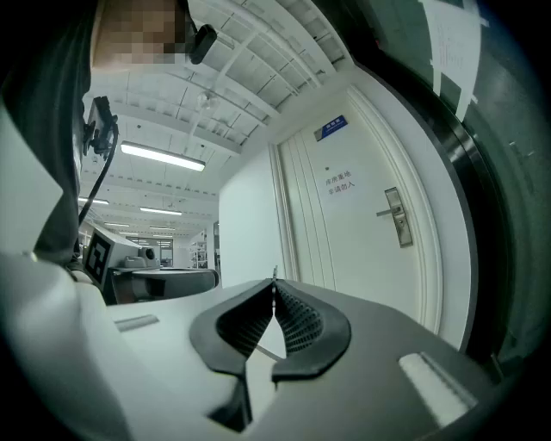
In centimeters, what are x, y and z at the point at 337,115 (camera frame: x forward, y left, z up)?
(91.3, -54.1, 89.2)

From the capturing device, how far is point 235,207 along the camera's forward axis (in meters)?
1.834

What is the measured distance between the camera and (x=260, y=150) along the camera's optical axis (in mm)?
1578

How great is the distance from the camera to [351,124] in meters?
0.824

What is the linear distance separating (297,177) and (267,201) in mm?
398

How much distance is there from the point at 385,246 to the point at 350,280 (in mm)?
312

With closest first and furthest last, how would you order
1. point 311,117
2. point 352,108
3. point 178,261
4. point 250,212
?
1. point 352,108
2. point 311,117
3. point 250,212
4. point 178,261

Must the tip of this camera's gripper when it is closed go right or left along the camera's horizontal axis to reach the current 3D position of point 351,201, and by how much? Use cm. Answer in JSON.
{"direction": "right", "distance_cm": 52.6}

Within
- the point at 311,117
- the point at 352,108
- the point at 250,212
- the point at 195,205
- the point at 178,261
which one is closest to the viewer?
the point at 352,108

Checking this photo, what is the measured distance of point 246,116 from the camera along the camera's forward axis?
1.535 metres

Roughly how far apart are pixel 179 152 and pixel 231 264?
208.5 centimetres

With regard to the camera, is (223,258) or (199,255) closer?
(223,258)

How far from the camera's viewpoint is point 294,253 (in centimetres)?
107.0

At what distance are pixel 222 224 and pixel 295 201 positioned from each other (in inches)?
57.26

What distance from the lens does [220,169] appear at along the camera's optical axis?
249.7 centimetres

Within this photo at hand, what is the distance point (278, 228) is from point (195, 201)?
10.653 feet

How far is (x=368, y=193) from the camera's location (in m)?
0.737

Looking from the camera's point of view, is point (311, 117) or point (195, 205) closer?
point (311, 117)

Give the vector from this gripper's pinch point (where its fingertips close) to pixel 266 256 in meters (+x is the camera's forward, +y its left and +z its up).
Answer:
(1.166, 0.086, -0.344)

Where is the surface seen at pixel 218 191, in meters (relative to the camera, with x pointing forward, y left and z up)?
(3.340, 1.565, 0.687)

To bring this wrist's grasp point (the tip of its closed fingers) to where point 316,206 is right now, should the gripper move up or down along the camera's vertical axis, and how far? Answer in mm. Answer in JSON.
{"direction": "up", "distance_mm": 137}

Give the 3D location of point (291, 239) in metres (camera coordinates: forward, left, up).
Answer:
(1.101, -0.135, -0.191)

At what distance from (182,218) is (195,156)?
263.8cm

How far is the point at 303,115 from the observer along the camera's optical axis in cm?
115.2

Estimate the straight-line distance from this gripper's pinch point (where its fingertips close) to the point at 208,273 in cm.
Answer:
8.5

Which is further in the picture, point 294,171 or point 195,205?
point 195,205

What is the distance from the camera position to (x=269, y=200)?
1.340 m
